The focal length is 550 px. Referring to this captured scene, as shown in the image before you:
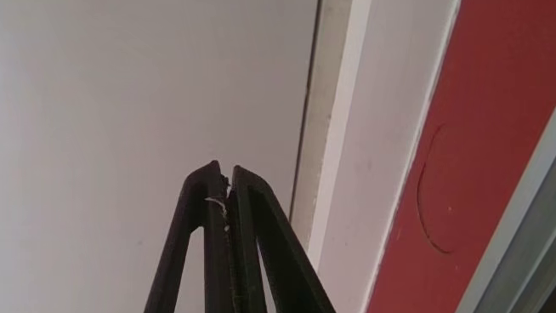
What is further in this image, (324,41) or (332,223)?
(332,223)

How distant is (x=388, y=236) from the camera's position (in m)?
0.724

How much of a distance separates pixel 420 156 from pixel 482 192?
0.374ft

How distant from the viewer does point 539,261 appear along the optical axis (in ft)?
1.717

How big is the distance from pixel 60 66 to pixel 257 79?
0.199 meters

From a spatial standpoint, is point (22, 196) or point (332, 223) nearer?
point (22, 196)

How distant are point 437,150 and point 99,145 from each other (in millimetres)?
353

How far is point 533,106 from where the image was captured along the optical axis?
463 millimetres

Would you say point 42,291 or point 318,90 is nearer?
point 318,90

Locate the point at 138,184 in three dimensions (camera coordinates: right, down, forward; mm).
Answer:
(-165, 32, 626)

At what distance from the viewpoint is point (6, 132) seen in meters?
0.538

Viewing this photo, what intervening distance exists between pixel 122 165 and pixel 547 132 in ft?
1.316

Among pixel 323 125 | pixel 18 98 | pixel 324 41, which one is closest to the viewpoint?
pixel 18 98

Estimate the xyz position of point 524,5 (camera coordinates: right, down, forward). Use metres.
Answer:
(0.179, -0.112, 0.466)

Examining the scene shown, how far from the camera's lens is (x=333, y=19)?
1.861ft

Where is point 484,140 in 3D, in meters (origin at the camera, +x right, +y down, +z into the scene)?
(0.174, -0.012, 0.525)

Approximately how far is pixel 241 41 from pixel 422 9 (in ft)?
0.546

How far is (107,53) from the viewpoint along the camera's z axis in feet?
1.705

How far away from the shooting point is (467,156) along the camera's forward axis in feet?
1.800

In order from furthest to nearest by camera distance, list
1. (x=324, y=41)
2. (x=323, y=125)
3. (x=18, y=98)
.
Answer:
(x=323, y=125), (x=324, y=41), (x=18, y=98)

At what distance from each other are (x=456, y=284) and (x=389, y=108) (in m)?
0.190

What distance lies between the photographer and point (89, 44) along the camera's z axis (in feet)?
1.673

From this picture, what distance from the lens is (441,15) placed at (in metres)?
0.555
